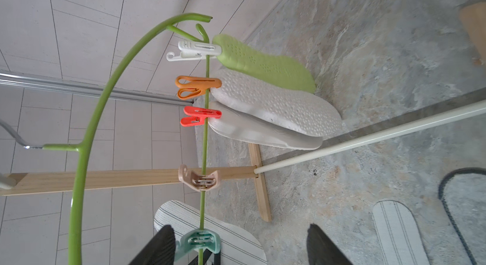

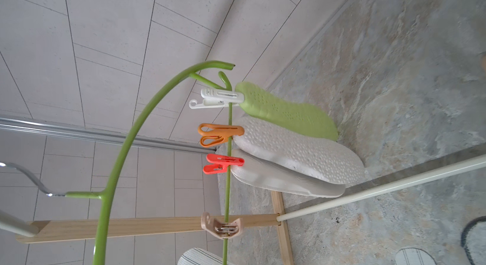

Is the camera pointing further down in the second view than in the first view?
No
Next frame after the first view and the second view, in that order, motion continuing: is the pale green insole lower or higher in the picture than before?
Lower
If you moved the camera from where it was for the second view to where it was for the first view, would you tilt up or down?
Down
